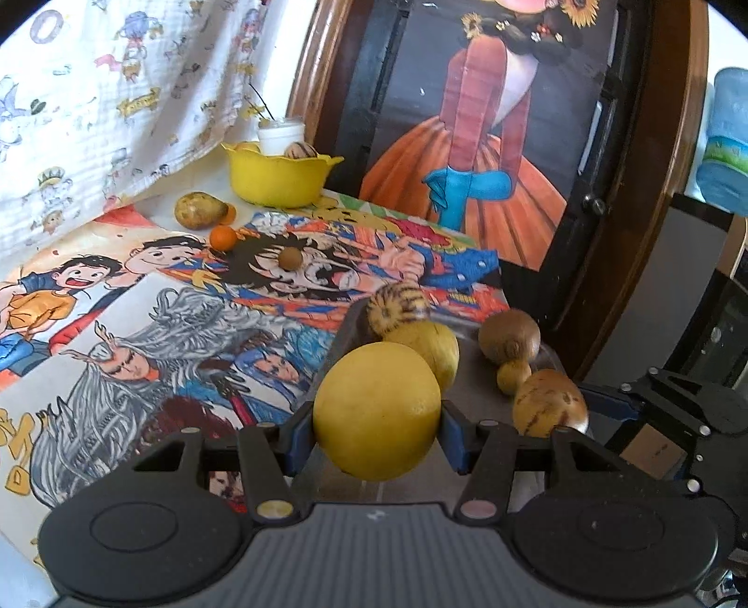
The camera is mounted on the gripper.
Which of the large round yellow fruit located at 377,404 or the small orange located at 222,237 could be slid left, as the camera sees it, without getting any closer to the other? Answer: the small orange
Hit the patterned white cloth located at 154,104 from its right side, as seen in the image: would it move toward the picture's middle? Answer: no
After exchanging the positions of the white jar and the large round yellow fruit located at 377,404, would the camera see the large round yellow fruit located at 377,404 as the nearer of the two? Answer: no
